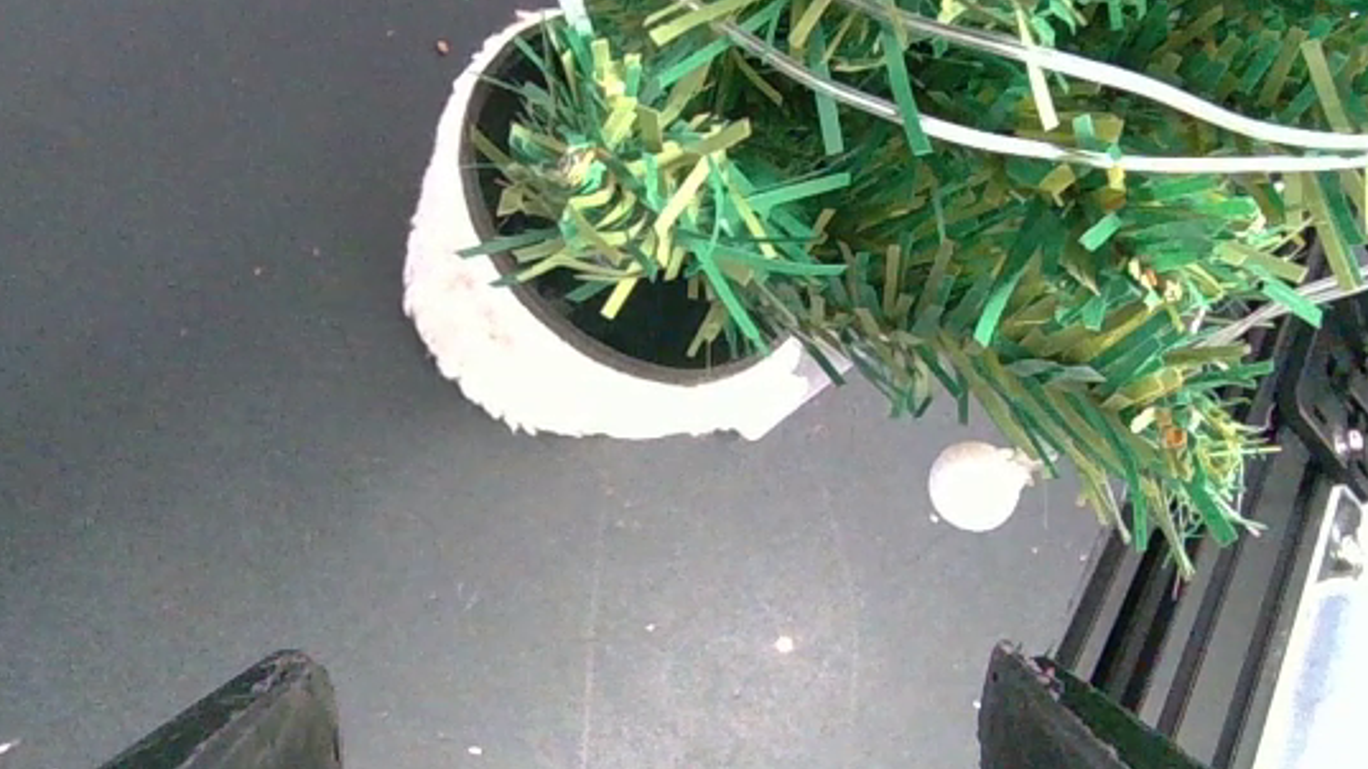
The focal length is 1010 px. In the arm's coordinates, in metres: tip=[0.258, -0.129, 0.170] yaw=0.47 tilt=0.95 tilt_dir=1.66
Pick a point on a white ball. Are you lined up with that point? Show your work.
White ball: pixel (976, 482)
Going straight down, the gripper lands at: (339, 757)
Error right in the image ≈ 0.077 m
Error up in the image ≈ 0.043 m
Image right, in the arm's axes = (cos(yaw), sin(yaw)) = (cos(0.47), sin(0.47)) = (0.892, 0.453)
Image up, in the arm's axes = (-sin(yaw), cos(yaw)) = (-0.453, 0.892)
Move = error right × image right + error up × image up = 0.077 × (0.892, 0.453) + 0.043 × (-0.453, 0.892) = (0.049, 0.073) m
Goal = tip + move = (0.258, -0.129) + (0.049, 0.073) = (0.307, -0.056) m
Distance to move = √(0.049² + 0.073²) = 0.088 m
Lined up (within 0.02 m)? 0.088 ≥ 0.02, so no
